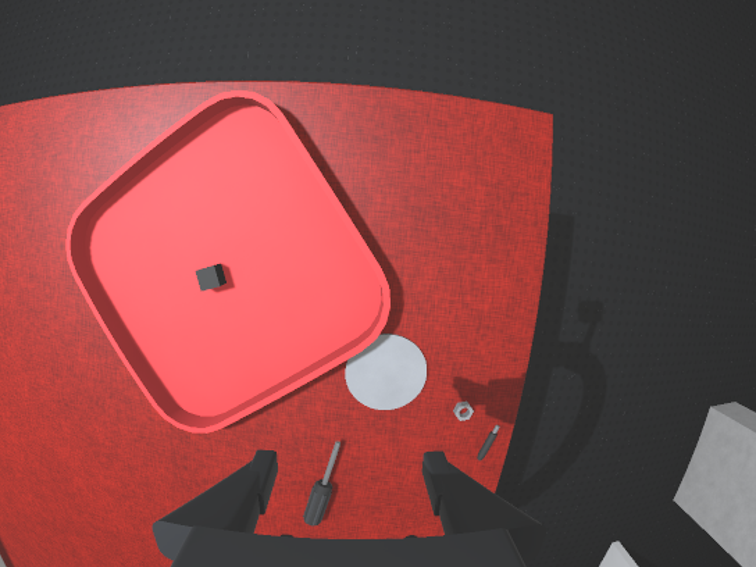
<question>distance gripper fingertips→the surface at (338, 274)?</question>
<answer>10.5 in.</answer>
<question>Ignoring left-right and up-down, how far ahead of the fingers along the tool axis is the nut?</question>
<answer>10.1 in.</answer>
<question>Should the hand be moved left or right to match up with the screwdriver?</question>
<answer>Left.</answer>
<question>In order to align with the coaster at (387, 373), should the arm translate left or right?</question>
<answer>Right.</answer>
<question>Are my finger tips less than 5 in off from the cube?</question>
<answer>No.</answer>
